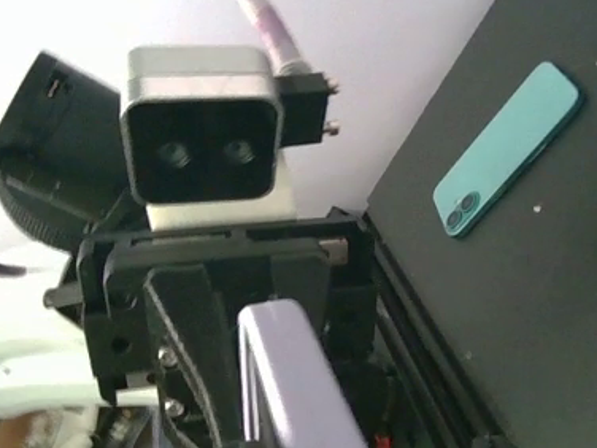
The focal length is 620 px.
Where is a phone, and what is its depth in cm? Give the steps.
Location: (543, 104)
Endpoints: (441, 222), (566, 78)
Size in pixels = √((566 - 441)² + (222 - 78)²) = 191 px
Real size ≈ 14.6 cm
Depth = focal length × real size / size in pixels = 620 × 14.6 / 191 = 47.4 cm
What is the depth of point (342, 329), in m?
0.24
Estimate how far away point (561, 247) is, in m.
0.40
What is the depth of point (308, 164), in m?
0.71
